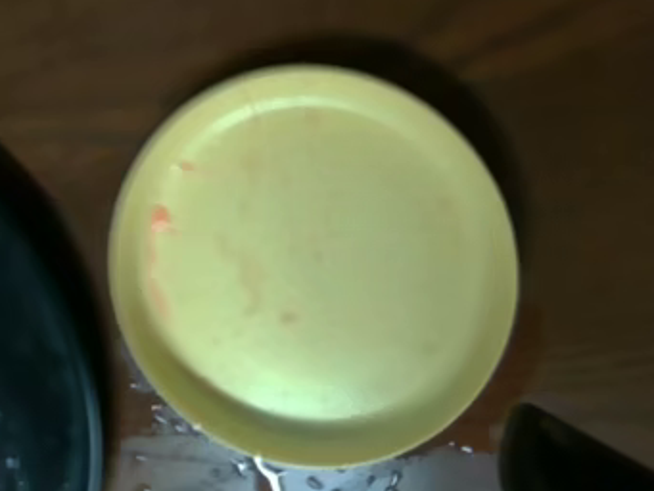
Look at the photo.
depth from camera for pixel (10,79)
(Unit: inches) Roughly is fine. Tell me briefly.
13 inches, roughly.
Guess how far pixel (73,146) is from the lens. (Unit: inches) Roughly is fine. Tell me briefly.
About 13 inches from the camera.
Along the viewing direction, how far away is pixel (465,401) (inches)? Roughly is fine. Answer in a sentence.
The depth is 12 inches.
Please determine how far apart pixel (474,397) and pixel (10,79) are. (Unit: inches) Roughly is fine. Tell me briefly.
About 11 inches.
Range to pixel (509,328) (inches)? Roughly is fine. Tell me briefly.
Roughly 12 inches from the viewpoint.
